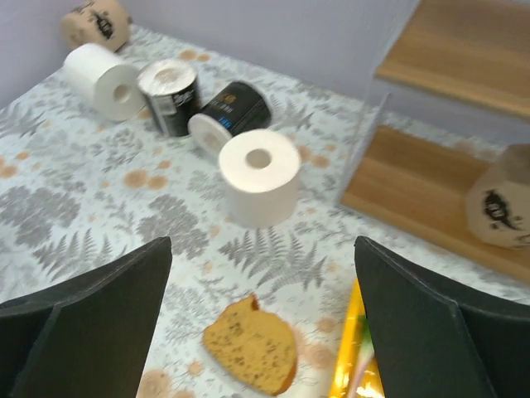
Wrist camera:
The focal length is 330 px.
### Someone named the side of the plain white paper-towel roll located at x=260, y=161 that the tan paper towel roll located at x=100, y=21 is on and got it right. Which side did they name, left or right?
Left

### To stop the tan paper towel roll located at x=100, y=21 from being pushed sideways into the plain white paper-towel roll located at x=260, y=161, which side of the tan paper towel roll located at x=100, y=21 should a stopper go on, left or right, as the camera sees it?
Right

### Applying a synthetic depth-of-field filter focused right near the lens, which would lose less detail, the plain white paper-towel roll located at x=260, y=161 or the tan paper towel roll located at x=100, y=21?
The plain white paper-towel roll

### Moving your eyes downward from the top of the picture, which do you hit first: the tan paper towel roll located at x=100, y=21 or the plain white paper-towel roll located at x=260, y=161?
The tan paper towel roll

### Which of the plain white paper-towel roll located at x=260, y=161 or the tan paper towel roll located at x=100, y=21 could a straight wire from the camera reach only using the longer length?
The tan paper towel roll

